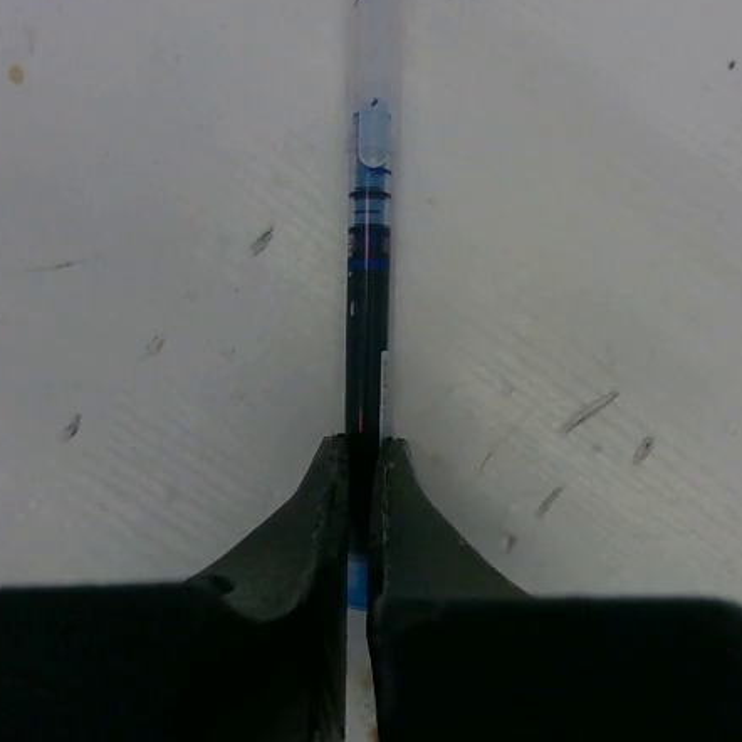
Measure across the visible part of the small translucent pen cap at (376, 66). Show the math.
Real size ≈ 1.1 cm
Endpoints: (351, 66), (398, 66)
Size in pixels = 398 - 351 = 47 px
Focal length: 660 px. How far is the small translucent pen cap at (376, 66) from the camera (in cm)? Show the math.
Depth = focal length * real size / size in pixels = 660 * 1.1 / 47 = 15.4 cm
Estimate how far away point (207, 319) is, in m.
0.151
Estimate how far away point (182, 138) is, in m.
0.151
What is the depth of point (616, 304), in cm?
15.2
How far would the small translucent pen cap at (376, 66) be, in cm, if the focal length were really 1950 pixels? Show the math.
Depth = focal length * real size / size in pixels = 1950 * 1.1 / 47 = 45.6 cm
